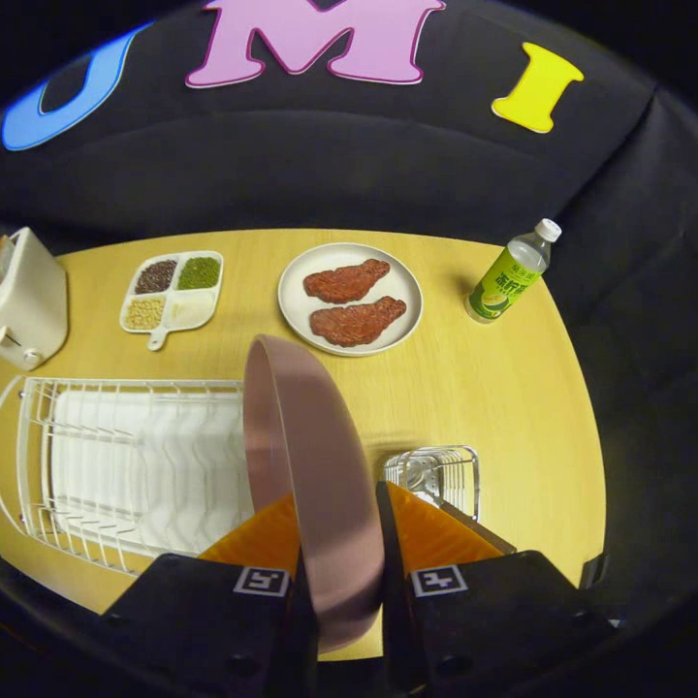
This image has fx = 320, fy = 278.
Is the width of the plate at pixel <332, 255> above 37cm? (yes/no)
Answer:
No
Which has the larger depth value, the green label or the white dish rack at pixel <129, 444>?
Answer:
The green label
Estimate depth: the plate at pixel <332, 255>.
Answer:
46.8cm
